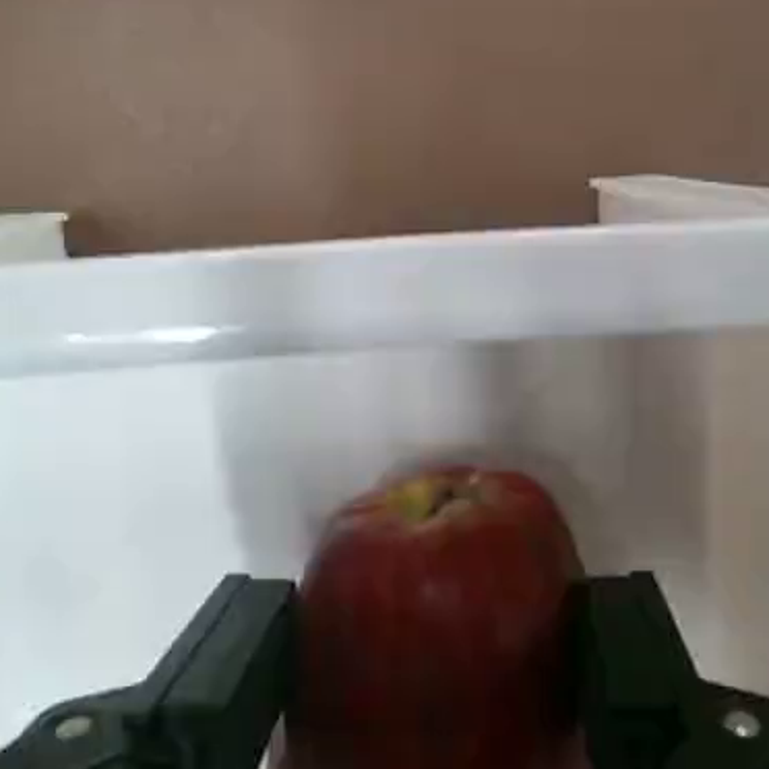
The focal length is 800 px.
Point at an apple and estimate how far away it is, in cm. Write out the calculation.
Position in the image: (428, 722)
Edge pixels: (298, 651), (565, 651)
Size in the image = 565 - 298 = 267 px
Real size ≈ 4.2 cm
Distance = focal length · real size / size in the image = 800 · 4.2 / 267 = 12.6 cm
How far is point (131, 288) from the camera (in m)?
0.080
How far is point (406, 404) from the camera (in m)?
0.197
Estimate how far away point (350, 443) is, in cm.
19.8
